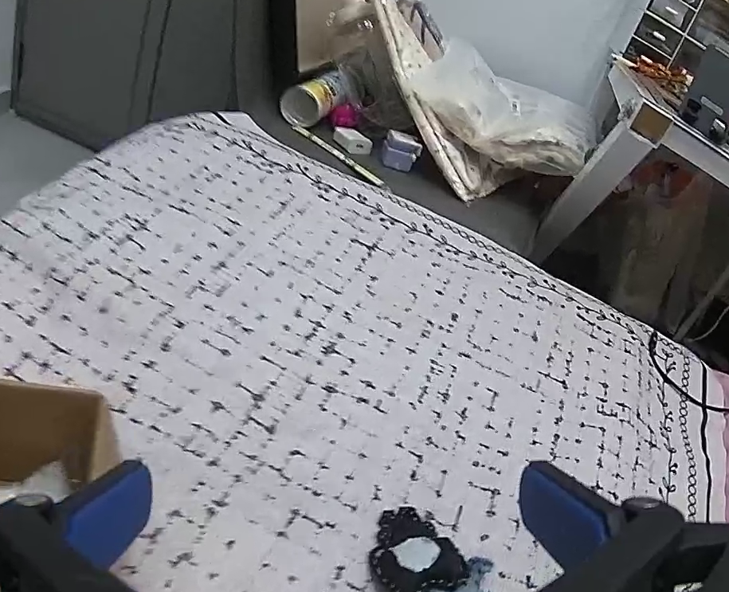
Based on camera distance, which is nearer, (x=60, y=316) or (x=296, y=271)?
(x=60, y=316)

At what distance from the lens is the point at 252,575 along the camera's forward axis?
30.6 centimetres

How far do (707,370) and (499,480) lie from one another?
374 millimetres

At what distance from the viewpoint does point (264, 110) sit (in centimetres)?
81.5

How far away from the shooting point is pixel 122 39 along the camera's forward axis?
125.3 cm

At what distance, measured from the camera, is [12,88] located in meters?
1.41

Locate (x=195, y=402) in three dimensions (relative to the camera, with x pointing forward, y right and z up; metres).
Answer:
(0.386, -0.114, -0.072)

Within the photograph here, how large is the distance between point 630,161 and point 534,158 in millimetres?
186

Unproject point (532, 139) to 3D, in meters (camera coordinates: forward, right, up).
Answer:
(0.795, 0.238, 0.221)

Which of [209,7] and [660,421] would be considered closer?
[660,421]

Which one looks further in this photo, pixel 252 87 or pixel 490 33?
pixel 490 33

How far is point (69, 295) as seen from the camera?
0.42 meters

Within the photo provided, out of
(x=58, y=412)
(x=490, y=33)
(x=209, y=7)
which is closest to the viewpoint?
(x=58, y=412)

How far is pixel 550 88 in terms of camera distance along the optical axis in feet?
3.31

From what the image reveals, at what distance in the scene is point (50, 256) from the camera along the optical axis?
436 mm

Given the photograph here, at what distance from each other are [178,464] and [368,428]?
13.9 cm

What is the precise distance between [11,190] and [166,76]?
0.46m

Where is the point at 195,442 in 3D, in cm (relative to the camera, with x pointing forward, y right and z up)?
(36.2, -10.8, -9.4)

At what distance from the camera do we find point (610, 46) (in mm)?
925

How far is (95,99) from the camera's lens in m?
1.36

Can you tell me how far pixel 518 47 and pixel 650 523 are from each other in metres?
1.06

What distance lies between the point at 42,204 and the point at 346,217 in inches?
12.04

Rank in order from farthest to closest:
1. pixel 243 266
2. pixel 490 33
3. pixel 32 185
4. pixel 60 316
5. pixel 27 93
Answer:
1. pixel 27 93
2. pixel 32 185
3. pixel 490 33
4. pixel 243 266
5. pixel 60 316
